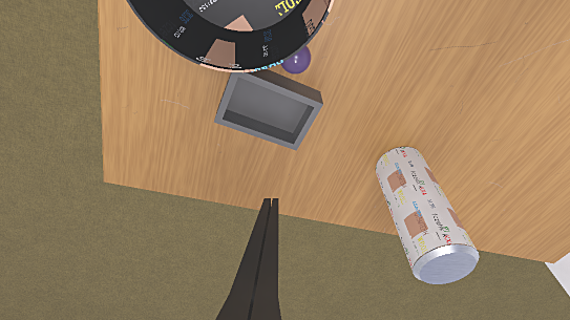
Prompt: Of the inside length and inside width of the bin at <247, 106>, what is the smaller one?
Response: 4 cm

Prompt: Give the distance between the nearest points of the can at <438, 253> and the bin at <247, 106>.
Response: 10 cm

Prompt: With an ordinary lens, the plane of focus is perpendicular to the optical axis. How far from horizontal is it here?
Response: 39 degrees

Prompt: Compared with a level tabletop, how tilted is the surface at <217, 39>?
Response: 82 degrees

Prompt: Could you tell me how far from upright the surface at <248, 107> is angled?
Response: 90 degrees

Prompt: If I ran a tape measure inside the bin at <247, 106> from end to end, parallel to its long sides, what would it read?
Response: 7 cm

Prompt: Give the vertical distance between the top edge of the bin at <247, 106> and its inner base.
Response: 2 cm

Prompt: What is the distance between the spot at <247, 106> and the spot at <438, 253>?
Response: 20 cm

